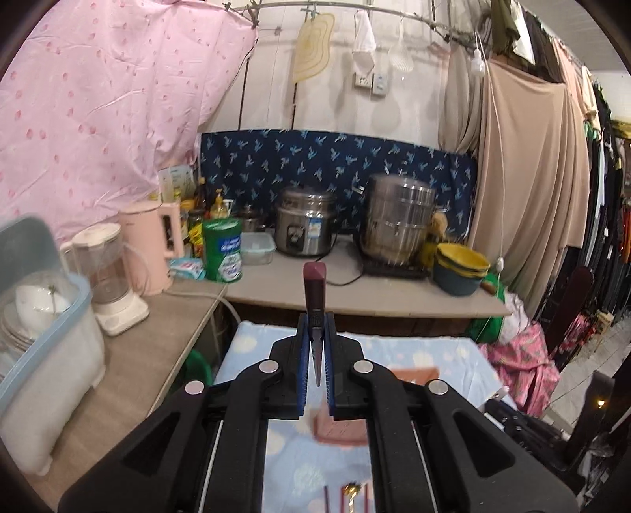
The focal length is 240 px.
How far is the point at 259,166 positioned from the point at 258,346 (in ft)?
2.89

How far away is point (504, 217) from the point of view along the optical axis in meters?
0.98

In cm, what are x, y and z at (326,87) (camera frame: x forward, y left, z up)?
(103.1, -5.2, 87.0)

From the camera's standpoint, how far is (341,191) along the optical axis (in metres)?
1.15

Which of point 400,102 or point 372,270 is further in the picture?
point 400,102

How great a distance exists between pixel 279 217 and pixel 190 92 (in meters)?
0.69

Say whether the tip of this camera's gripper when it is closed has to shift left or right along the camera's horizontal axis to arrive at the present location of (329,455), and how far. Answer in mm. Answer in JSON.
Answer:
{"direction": "right", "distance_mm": 22}

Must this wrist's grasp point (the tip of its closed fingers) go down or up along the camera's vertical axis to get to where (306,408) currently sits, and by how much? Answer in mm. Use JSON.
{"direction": "down", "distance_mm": 249}

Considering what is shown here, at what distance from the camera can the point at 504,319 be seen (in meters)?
0.82

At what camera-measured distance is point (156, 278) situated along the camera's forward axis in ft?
1.85

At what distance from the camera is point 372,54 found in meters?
0.74

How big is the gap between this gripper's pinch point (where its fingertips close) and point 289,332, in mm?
496

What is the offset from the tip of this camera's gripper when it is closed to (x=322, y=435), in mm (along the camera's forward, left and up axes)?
(186, -11, -256)

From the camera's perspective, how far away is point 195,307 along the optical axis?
559 mm

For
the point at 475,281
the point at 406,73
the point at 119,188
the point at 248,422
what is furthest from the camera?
the point at 406,73

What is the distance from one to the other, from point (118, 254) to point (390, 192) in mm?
835

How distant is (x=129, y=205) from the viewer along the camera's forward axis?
0.52 meters

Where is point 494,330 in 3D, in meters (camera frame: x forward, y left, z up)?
(0.828, -0.793, -0.333)

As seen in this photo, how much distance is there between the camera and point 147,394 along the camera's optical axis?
0.30m

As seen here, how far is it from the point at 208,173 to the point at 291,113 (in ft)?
1.74

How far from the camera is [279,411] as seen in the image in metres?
0.06

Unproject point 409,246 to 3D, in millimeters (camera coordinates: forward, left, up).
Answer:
(862, -349, 34)

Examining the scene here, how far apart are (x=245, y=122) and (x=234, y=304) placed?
3.112ft

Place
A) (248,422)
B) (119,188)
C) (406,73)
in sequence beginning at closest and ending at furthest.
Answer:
(248,422)
(119,188)
(406,73)

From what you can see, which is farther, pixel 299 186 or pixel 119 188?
pixel 299 186

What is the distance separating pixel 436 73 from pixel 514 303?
132.7 cm

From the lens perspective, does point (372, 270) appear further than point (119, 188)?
Yes
